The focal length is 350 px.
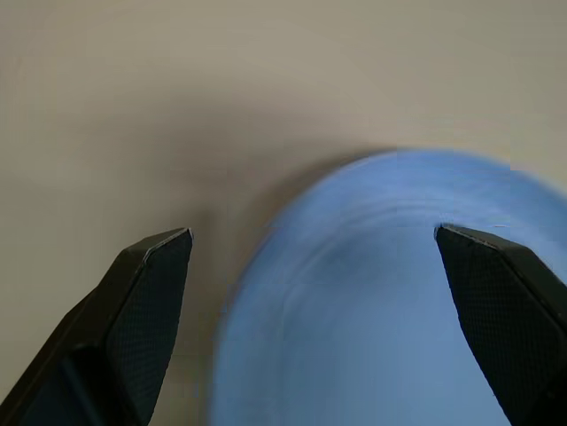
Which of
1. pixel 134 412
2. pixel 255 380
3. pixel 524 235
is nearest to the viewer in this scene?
pixel 134 412

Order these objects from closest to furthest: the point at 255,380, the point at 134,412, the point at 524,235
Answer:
the point at 134,412, the point at 255,380, the point at 524,235

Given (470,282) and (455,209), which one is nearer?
(470,282)

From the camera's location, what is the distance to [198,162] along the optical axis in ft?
0.515

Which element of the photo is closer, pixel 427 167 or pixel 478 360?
pixel 478 360

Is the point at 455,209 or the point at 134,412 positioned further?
the point at 455,209

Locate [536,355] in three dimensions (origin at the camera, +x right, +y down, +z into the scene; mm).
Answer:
(47, 26, 64)

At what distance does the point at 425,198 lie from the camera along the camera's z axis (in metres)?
0.166

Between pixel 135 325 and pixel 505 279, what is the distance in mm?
74

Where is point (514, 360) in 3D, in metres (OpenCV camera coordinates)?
(0.047, 0.030, 0.070)

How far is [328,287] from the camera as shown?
0.146 meters

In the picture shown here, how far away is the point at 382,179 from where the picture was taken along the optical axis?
0.521ft

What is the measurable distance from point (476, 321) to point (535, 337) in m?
0.020

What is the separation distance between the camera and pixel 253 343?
0.131m

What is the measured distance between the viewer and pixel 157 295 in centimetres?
7.6

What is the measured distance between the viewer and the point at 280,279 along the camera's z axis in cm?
14.3

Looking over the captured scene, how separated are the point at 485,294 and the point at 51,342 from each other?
0.290 ft

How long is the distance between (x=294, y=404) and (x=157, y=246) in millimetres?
86

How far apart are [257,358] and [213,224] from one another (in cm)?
5.6

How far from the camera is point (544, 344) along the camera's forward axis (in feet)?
0.202

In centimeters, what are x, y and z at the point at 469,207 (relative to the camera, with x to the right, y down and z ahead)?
(9.4, -0.3, 17.2)

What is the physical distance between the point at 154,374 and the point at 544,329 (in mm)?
75

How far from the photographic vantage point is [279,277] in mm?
143
